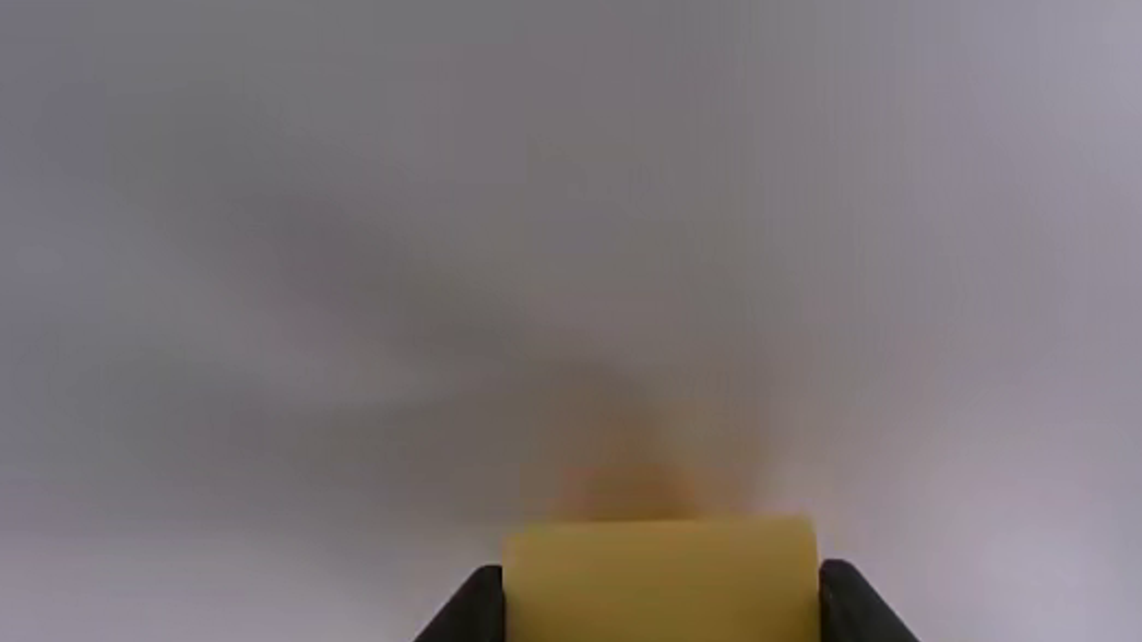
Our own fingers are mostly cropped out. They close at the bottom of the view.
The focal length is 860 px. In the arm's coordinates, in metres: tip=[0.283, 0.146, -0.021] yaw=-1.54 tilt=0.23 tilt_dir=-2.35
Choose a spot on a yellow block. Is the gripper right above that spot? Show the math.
Yellow block: at (662, 636)
Spot straight below the gripper: (668, 612)
Error right in the picture ~ -0.002 m
Error up in the picture ~ 0.008 m, after correcting for the viewing angle (in raw pixels, the point is below the landing spot)
Picture right, in the arm's axes = (cos(yaw), sin(yaw)) = (cos(-1.54), sin(-1.54)) = (0.031, -1.000)
Picture up, in the arm's axes = (-sin(yaw), cos(yaw)) = (1.000, 0.031)
Move = error right * picture right + error up * picture up = -0.002 * (0.031, -1.000) + 0.008 * (1.000, 0.031) = (0.008, 0.002) m
New position = tip + move = (0.283, 0.146) + (0.008, 0.002) = (0.291, 0.148) m
Length of the move = sqrt(0.008**2 + 0.002**2) = 0.008 m
Lined up (within 0.02 m)? 0.008 < 0.02, so yes
